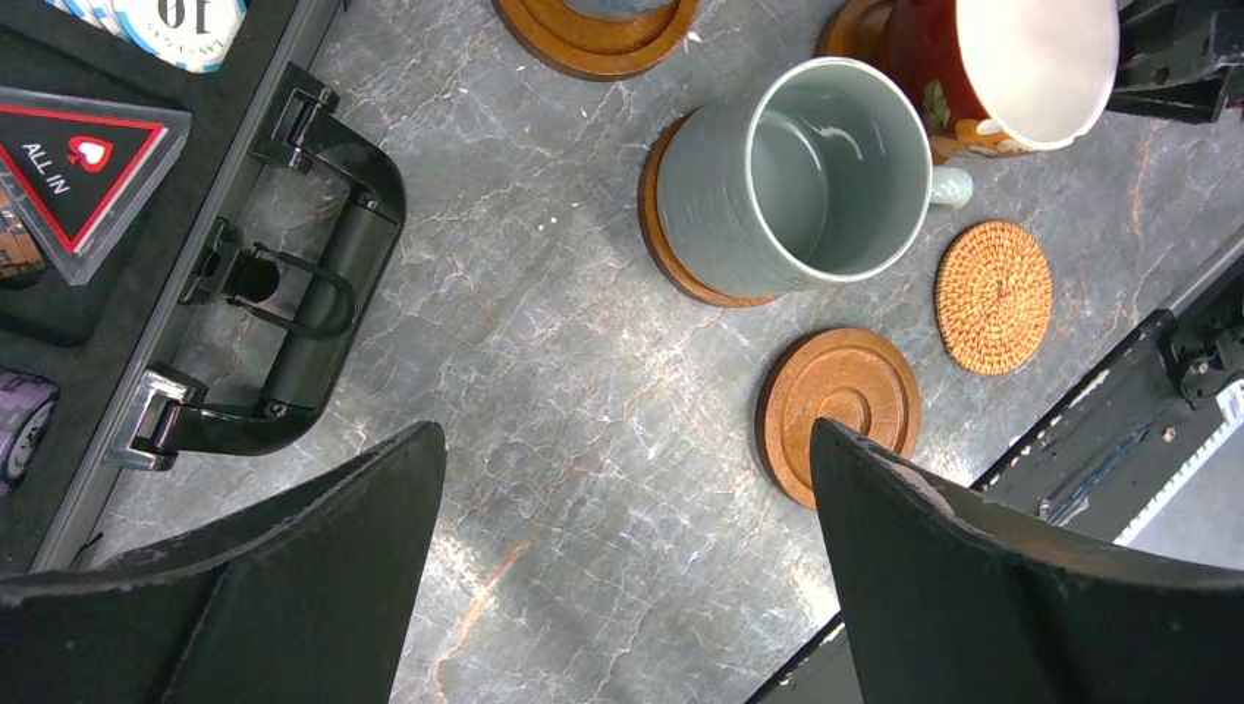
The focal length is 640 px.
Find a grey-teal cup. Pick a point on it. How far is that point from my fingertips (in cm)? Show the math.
Where the fingertips would meet: pixel (623, 433), depth: about 14.9 cm
Grey-teal cup: pixel (801, 182), depth: about 34.3 cm
Ahead = object depth - fingertip depth = 34.3 - 14.9 = 19.4 cm
Right of the fingertips: about 9.4 cm
Down from the fingertips: about -11.1 cm
Total distance = sqrt(ahead^2 + right^2 + down^2) = sqrt(19.4^2 + 9.4^2 + (-11.1)^2) = 24.2 cm
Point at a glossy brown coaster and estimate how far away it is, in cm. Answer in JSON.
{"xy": [671, 267], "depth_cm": 32.7}
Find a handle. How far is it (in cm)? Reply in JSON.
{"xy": [952, 179], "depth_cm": 28.8}
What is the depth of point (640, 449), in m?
0.340
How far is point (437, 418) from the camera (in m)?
0.304
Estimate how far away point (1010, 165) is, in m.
0.413
